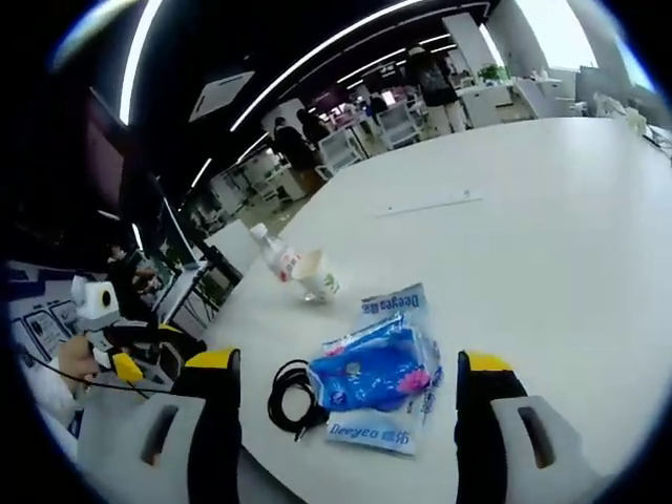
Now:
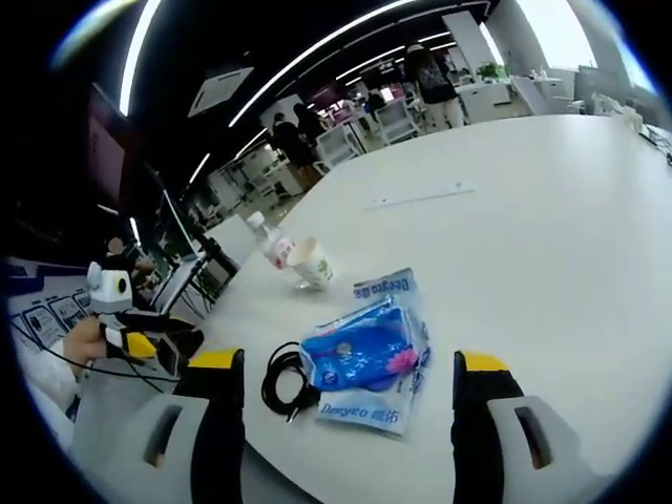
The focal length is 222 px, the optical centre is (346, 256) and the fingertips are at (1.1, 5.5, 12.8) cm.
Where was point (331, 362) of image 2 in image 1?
[339, 382]
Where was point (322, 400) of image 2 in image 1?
[331, 420]
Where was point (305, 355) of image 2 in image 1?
[312, 375]
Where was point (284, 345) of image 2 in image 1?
[289, 363]
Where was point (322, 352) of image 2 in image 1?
[331, 372]
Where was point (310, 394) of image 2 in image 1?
[318, 412]
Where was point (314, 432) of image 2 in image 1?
[323, 451]
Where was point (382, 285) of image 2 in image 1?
[392, 301]
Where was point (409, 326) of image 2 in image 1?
[420, 346]
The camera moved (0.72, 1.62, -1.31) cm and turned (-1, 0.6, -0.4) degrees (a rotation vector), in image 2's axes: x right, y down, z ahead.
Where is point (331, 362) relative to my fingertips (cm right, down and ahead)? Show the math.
In image 1: (339, 382)
Lens distortion: too large to triangulate
Estimated depth ≈ 24.9 cm
Right of the camera ≈ -1.9 cm
Down from the camera ≈ 13.0 cm
From the fingertips = (right, down, depth) - fingertips = (-1.9, 13.0, 24.9) - (1.1, 5.5, 12.8) = (-3.0, 7.5, 12.1) cm
Between the fingers? no
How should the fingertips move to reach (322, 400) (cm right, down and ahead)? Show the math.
In image 1: (331, 420)
Lens distortion: too large to triangulate
Estimated depth ≈ 22.1 cm
Right of the camera ≈ -2.9 cm
Down from the camera ≈ 17.1 cm
From the fingertips = (right, down, depth) - fingertips = (-2.9, 17.1, 22.1) - (1.1, 5.5, 12.8) = (-4.0, 11.6, 9.3) cm
Between the fingers? no
